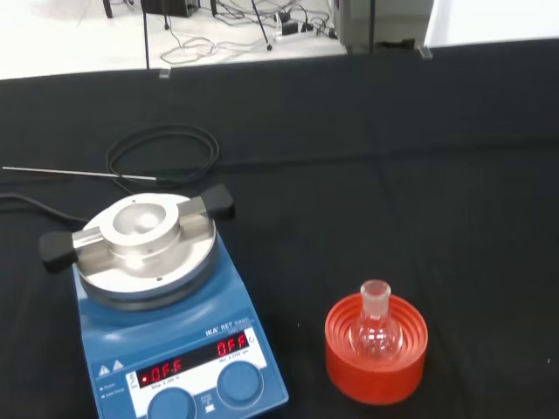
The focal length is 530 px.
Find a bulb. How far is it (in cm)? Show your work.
Location: (376, 335)
Opposite edges: (376, 280), (376, 359)
Size in pixels = 359 − 280 = 79 px
Real size ≈ 7.5 cm
Distance from the camera = focal length × real size ÷ size in pixels = 530 × 7.5 ÷ 79 = 50.3 cm
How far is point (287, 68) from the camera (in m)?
1.01
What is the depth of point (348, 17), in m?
2.50
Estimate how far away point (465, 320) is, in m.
0.56
